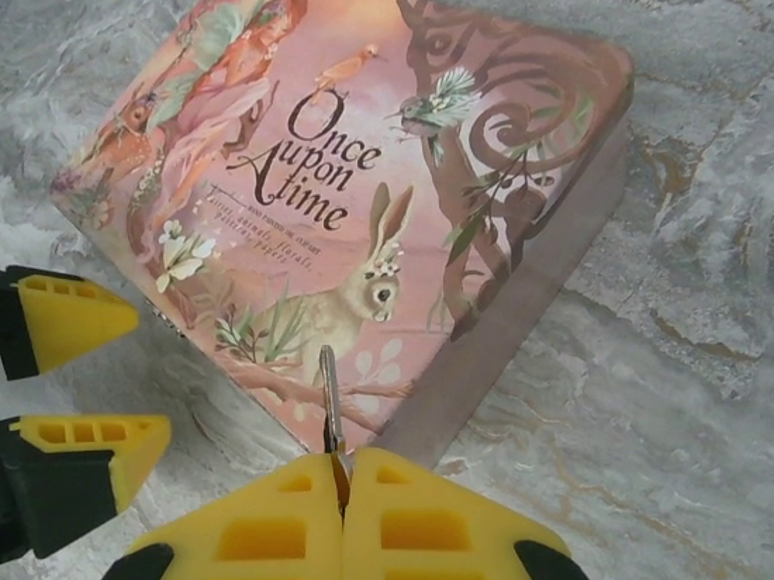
how wide the pink box at column 372, row 173 is, in mm? A rough figure will do.
Answer: 177 mm
